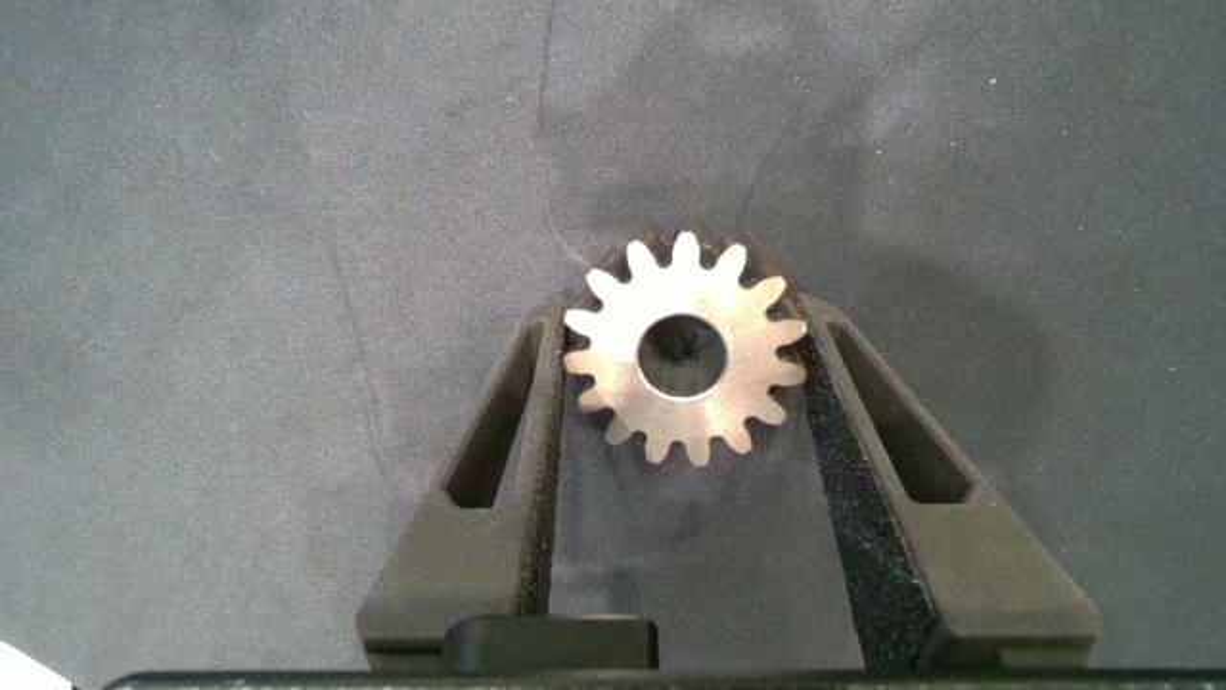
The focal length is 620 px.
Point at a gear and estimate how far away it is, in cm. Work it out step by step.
Pixel: (679, 309)
Edges: (684, 232), (684, 447)
Size in pixels = 447 − 232 = 215 px
Physical size ≈ 3.9 cm
Depth = focal length × physical size / size in pixels = 620 × 3.9 / 215 = 11.2 cm
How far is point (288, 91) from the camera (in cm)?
12.6
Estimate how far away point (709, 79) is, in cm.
11.4
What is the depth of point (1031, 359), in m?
0.12
